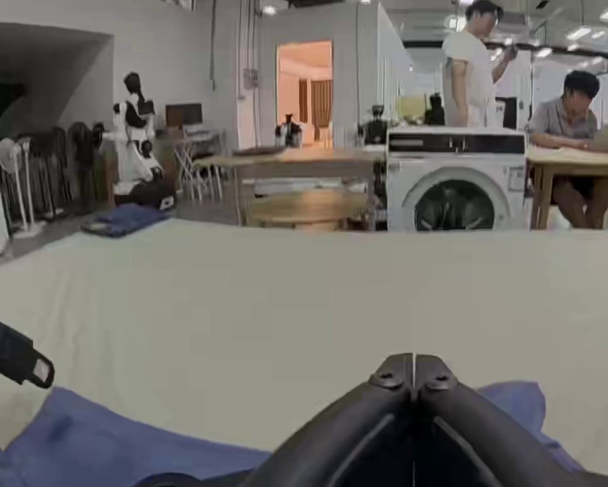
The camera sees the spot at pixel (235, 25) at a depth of 5.523 meters.
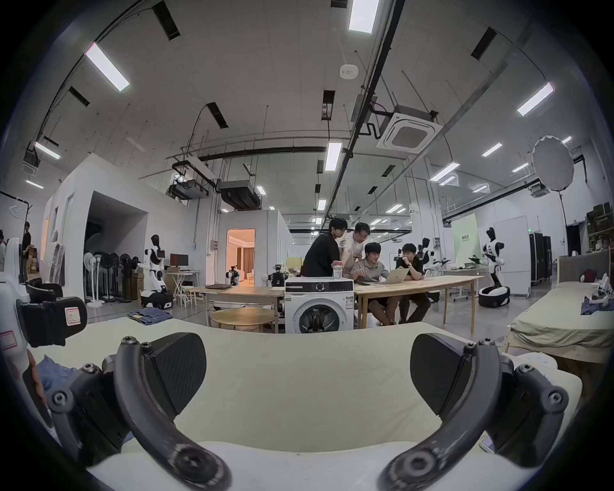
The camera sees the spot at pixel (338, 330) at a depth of 1.435 meters.
